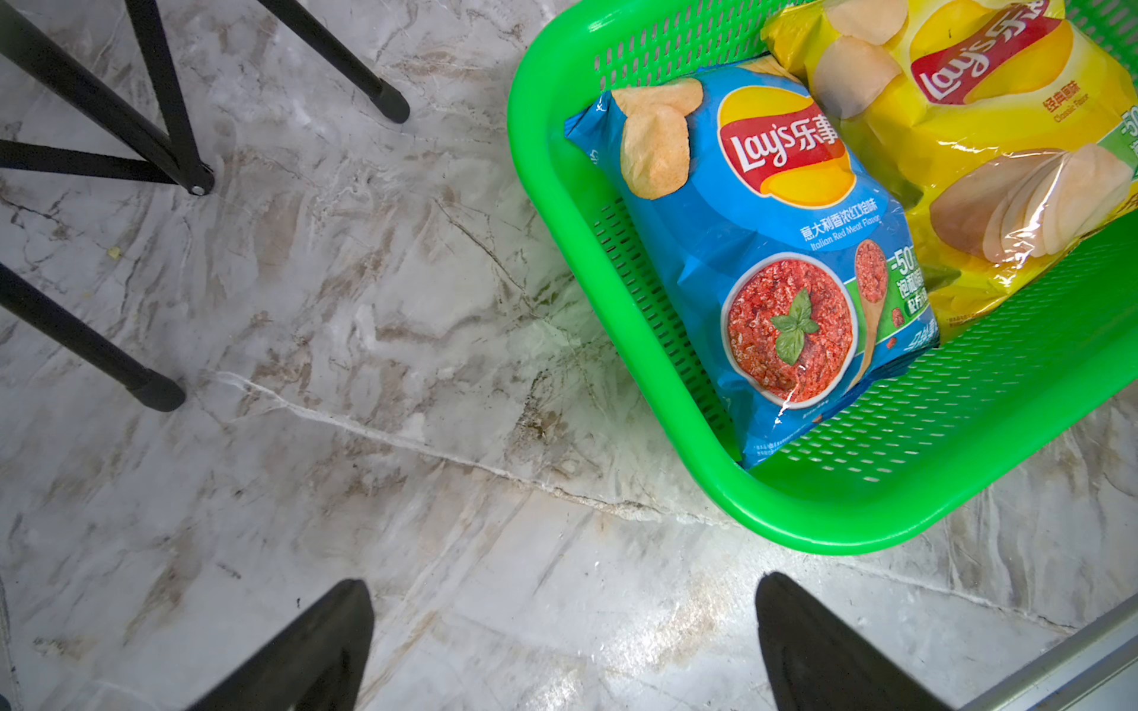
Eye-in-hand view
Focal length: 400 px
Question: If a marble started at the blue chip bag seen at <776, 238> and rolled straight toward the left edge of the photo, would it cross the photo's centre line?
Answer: Yes

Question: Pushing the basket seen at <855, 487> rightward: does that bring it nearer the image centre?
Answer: No

